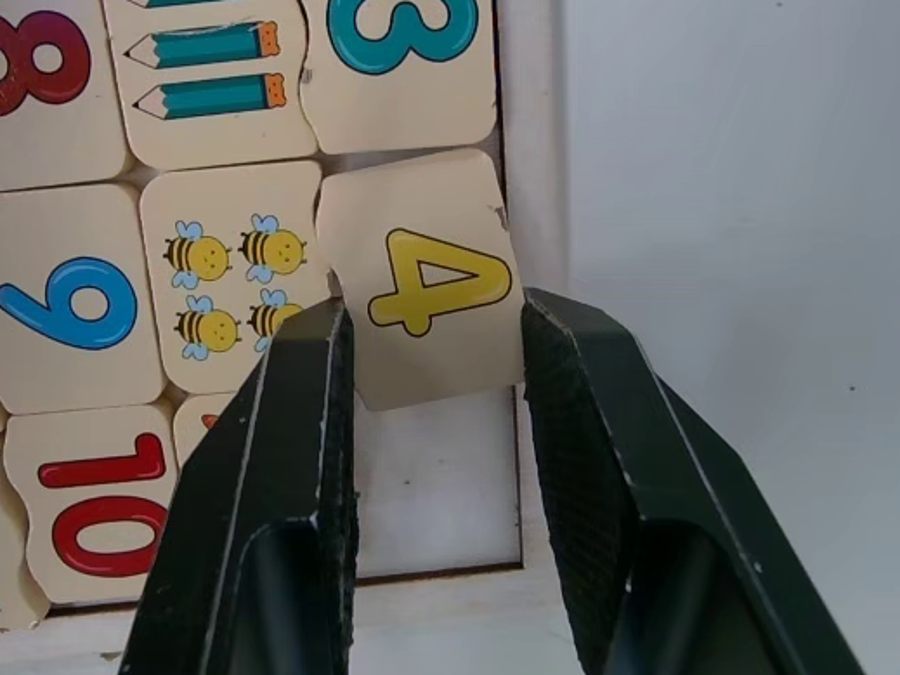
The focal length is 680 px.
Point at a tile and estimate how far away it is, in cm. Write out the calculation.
Pixel: (207, 28)
Edge pixels: (113, 48), (304, 24)
Size in pixels = sqrt((304 - 113)**2 + (48 - 24)**2) = 193 px
Physical size ~ 2.9 cm
Distance from the camera = focal length * physical size / size in pixels = 680 * 2.9 / 193 = 10.2 cm
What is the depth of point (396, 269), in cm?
10.0
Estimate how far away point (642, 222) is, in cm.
11.7
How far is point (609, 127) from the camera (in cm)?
11.2
